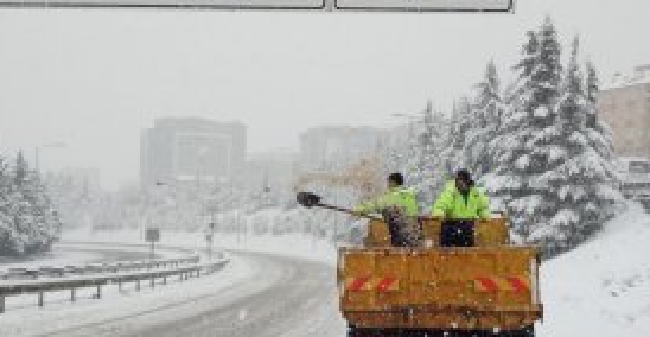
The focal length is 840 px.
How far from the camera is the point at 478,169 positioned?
3795 cm

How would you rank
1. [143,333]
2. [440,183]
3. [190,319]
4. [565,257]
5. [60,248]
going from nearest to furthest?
1. [143,333]
2. [190,319]
3. [565,257]
4. [440,183]
5. [60,248]

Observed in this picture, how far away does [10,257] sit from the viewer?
1831 inches

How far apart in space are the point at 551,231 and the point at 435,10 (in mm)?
24029

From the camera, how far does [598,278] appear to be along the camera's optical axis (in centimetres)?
2623

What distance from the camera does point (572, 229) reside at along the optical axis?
3146 cm

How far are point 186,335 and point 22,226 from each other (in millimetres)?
38508

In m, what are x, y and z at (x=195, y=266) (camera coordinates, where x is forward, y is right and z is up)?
(37.18, -5.71, -4.37)

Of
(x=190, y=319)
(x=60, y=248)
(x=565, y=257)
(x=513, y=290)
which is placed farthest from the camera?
(x=60, y=248)

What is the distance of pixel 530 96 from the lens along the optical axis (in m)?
31.3

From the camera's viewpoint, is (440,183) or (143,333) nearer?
(143,333)

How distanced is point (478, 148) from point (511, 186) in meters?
7.58

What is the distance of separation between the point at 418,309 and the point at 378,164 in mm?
55870

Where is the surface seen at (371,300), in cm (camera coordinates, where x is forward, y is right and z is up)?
(811, 45, -128)

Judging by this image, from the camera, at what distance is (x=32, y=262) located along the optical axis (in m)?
45.1

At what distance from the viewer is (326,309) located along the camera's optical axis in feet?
66.3

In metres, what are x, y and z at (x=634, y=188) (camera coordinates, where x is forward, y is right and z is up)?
(36.81, 13.71, -0.90)

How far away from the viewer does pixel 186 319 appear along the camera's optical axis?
16761 mm

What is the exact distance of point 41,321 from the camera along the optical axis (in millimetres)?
15454

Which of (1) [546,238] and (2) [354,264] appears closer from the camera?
(2) [354,264]

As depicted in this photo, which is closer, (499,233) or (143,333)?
(499,233)

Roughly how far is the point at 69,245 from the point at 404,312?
2507 inches

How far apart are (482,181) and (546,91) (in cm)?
538
